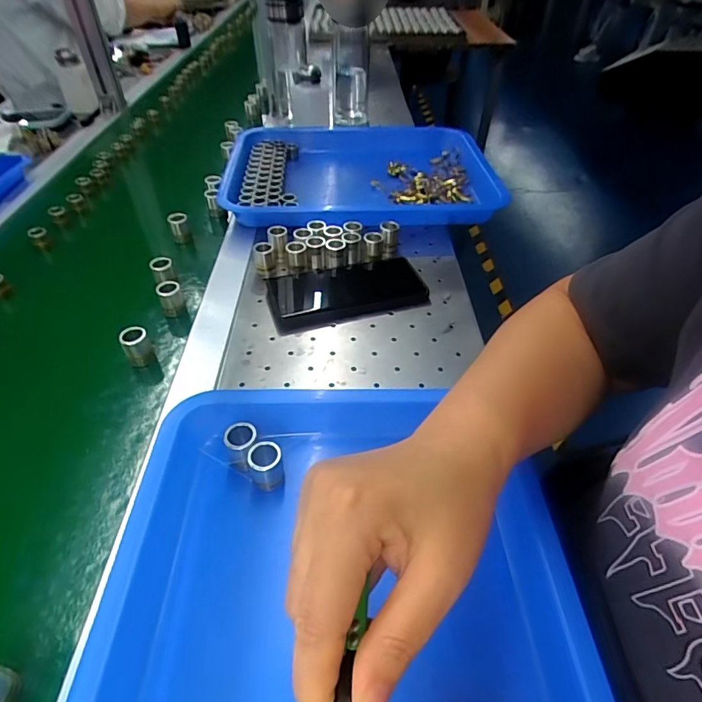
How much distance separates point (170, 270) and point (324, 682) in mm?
443

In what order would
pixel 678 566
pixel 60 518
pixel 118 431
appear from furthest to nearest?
pixel 118 431 → pixel 60 518 → pixel 678 566

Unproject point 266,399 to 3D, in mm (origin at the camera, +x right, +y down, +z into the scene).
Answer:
(-64, 37, 350)

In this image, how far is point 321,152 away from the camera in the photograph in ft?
2.538

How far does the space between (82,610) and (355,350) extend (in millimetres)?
277

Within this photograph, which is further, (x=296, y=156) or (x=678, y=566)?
(x=296, y=156)

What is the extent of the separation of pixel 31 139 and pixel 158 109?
248 mm

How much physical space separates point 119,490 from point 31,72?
1.684 metres

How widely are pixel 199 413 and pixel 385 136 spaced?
2.022 ft

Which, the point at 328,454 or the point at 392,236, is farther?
the point at 392,236

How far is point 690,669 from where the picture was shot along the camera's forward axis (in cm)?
19.1

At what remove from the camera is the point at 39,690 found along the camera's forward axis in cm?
25.3

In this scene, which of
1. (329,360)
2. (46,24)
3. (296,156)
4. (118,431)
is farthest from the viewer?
(46,24)

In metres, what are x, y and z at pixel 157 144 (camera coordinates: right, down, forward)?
(-0.403, -0.430, 0.961)

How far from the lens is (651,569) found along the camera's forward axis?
0.704ft

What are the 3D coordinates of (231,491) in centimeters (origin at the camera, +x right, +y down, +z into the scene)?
(-8.5, 10.0, 32.9)

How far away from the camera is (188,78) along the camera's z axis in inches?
47.49

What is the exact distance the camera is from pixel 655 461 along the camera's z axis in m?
0.222

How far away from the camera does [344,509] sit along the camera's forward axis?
16.6 cm

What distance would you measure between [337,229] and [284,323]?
147mm

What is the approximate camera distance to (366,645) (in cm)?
15.9

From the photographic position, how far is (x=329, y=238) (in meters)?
0.517

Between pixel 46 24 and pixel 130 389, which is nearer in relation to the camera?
pixel 130 389
